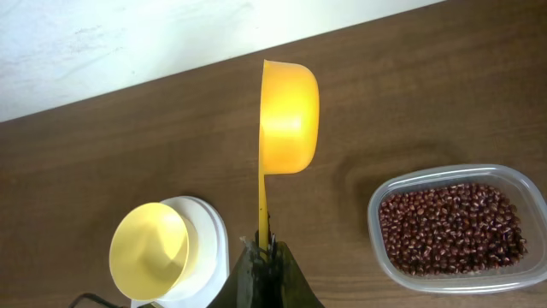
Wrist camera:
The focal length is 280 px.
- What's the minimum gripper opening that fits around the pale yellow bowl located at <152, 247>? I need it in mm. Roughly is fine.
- It measures about 125 mm.
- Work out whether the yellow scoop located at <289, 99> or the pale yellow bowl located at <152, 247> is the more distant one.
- That's the pale yellow bowl.
